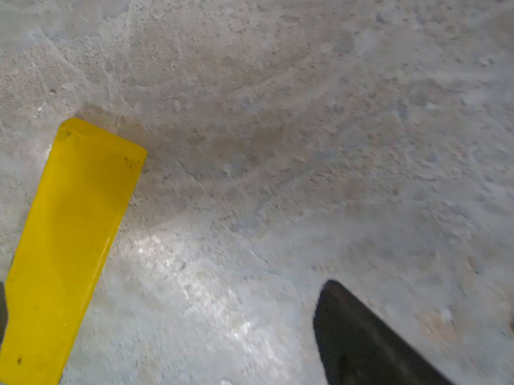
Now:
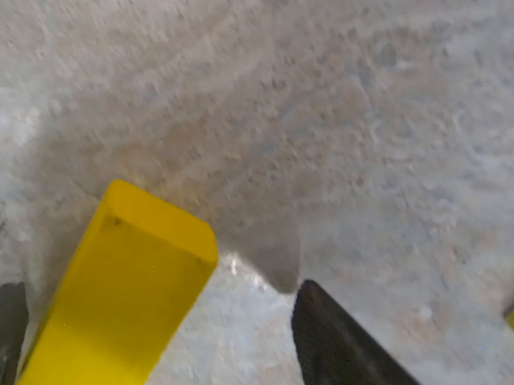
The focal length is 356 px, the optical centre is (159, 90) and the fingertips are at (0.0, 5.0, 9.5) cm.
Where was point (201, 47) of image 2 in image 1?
[286, 76]
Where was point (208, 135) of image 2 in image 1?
[283, 140]
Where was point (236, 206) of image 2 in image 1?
[298, 198]
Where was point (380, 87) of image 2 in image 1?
[413, 121]
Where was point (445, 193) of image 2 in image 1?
[462, 210]
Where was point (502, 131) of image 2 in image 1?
[506, 167]
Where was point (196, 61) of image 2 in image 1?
[281, 85]
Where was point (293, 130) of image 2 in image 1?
[347, 145]
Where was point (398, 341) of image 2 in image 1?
[422, 338]
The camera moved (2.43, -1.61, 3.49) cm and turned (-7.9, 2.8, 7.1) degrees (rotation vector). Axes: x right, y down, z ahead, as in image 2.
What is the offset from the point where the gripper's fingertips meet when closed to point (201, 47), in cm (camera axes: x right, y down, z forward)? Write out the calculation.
In image 1: (286, 76)
Lens distortion: small
Corrected for the turn = (286, 76) rotated by (7.9, -2.8, -7.1) degrees = (263, 12)
Shift in x = 263 - 201 = 62 px
Pixels from centre = 263 - 159 = 104 px
Depth = (focal length × move right - pixels from centre × move ahead) / shift = (356 × 2.43 - 104 × 3.49) / 62 = (865.08 - 362.96) / 62 = 502.12 / 62 = 8.1 cm
Right of the camera = (x - centre x) × depth / focal length = (201 - 159) × 8.1 / 356 = 1.0 cm
Down from the camera = (y - centre y) × depth / focal length = (47 - 90) × 8.1 / 356 = -1.0 cm
From the fingertips = (right, down, depth) - fingertips = (1.0, -1.0, 8.1) - (0.0, 5.0, 9.5) = (1.0, -6.0, -1.4) cm
If I closed now, would that point be between the fingertips? no
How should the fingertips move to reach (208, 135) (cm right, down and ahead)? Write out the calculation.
In image 1: (283, 140)
Lens distortion: small
Corrected for the turn = (283, 140) rotated by (7.9, -2.8, -7.1) degrees = (265, 76)
Shift in y = 76 - 135 = -59 px
Pixels from centre = 76 - 90 = -14 px
Depth = (focal length × move down - pixels from centre × move ahead) / shift = (356 × (-1.61) - (-14) × 3.49) / (-59) = (-573.16 - (-48.86)) / (-59) = -524.3 / (-59) = 8.9 cm
Right of the camera = (x - centre x) × depth / focal length = (208 - 159) × 8.9 / 356 = 1.2 cm
Down from the camera = (y - centre y) × depth / focal length = (135 - 90) × 8.9 / 356 = 1.1 cm
From the fingertips = (right, down, depth) - fingertips = (1.2, 1.1, 8.9) - (0.0, 5.0, 9.5) = (1.2, -3.9, -0.6) cm
If I closed now, would that point be between the fingertips? no
